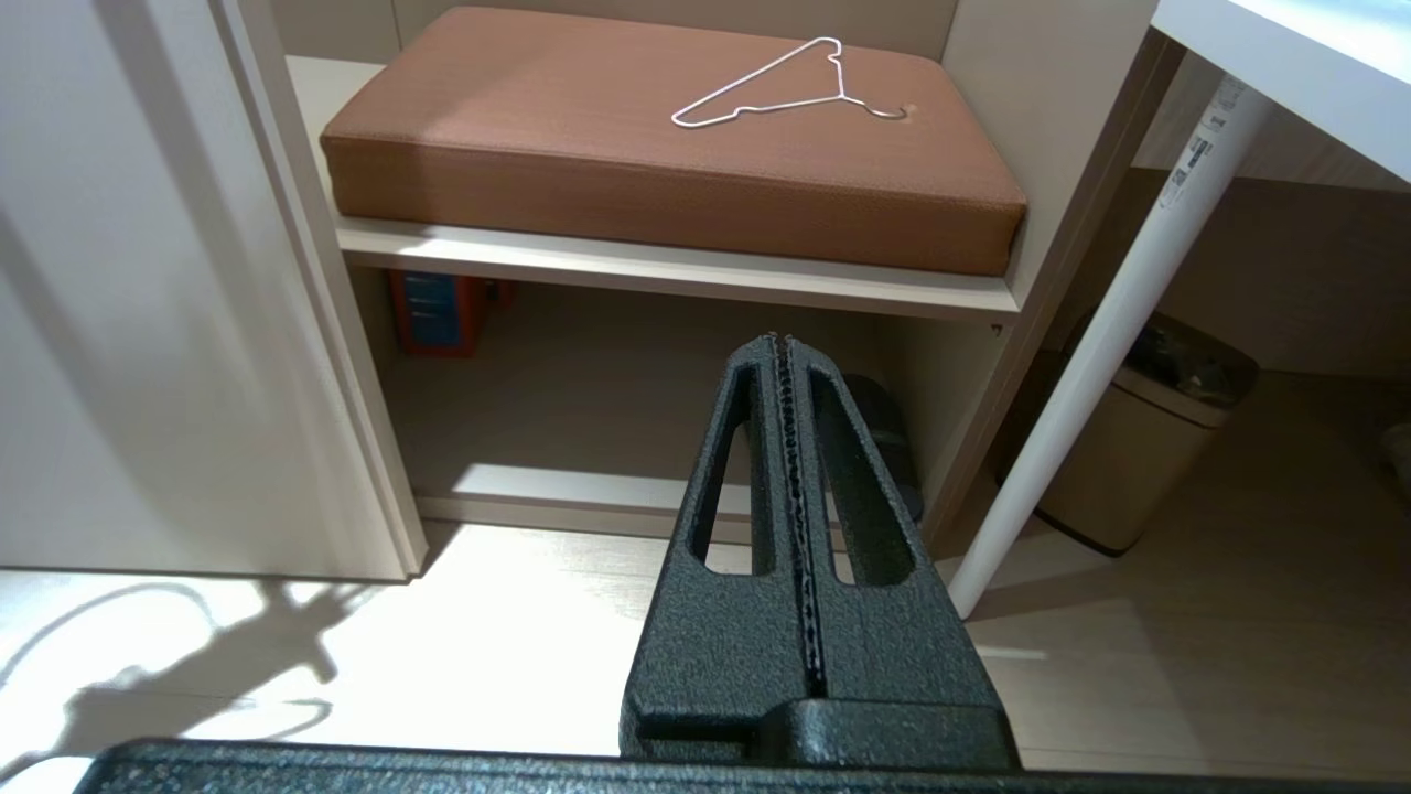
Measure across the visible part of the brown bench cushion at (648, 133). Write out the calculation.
True size ≈ 65.5 cm
Opposite edges: (346, 105), (1005, 166)
Apparent size = √((1005 − 346)² + (166 − 105)²) = 662 px
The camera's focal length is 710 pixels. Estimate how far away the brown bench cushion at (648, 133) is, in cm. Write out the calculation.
Distance = focal length × true size / apparent size = 710 × 65.5 / 662 = 70.2 cm
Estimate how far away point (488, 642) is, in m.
0.83
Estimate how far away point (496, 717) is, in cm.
77.3
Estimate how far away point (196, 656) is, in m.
0.78
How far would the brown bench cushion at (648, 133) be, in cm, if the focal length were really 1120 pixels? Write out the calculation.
Distance = focal length × true size / apparent size = 1120 × 65.5 / 662 = 110.8 cm
